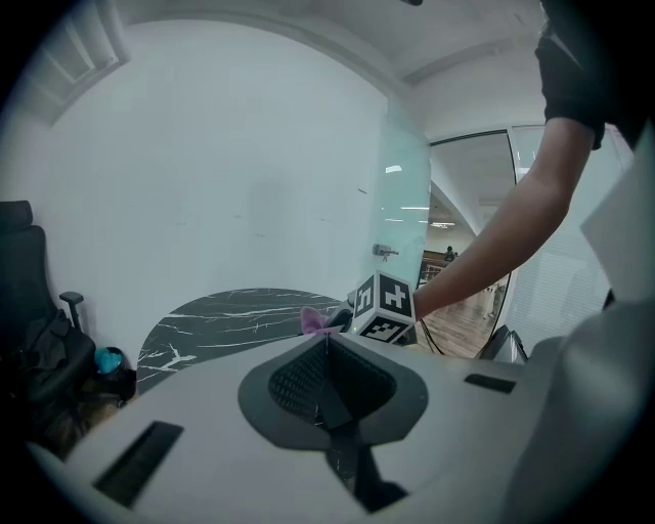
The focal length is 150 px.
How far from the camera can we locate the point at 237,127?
581 mm

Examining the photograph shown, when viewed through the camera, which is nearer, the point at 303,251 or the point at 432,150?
the point at 303,251

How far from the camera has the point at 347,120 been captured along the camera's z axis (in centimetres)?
86.7

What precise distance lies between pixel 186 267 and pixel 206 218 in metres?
0.254

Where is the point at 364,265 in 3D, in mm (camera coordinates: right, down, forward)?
(279, 43, 1128)

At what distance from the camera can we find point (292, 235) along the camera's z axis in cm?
83.9

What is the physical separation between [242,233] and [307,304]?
0.474 m

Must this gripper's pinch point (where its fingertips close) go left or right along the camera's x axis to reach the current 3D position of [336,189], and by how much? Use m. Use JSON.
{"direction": "right", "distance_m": 0.048}

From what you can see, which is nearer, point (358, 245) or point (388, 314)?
point (388, 314)

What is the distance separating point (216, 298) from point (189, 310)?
0.459 feet

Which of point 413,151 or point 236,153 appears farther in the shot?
point 413,151

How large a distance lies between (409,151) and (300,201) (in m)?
1.224

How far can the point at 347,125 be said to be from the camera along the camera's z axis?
0.875m

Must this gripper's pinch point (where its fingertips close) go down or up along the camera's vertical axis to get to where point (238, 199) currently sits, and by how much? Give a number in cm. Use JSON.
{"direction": "up", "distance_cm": 35.4}

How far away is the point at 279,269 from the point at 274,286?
9.7 cm

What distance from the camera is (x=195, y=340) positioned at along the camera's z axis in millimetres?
311

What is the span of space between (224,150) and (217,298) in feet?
2.300

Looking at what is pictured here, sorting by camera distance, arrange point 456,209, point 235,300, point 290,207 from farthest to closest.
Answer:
point 456,209 > point 290,207 > point 235,300

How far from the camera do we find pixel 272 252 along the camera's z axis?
0.800 meters

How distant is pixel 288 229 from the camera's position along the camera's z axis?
2.696ft

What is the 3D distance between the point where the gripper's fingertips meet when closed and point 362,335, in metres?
0.101

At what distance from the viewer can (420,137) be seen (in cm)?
125.8

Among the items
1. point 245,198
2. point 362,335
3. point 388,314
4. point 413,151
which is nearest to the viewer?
point 388,314

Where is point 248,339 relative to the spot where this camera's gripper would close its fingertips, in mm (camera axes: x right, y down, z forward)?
(-232, 172, 272)

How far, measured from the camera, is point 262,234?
76.0 centimetres

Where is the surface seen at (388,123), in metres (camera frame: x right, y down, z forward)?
(0.532, -1.193, 1.035)

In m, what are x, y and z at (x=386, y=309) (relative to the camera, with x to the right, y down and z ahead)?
(0.070, 0.060, 0.173)
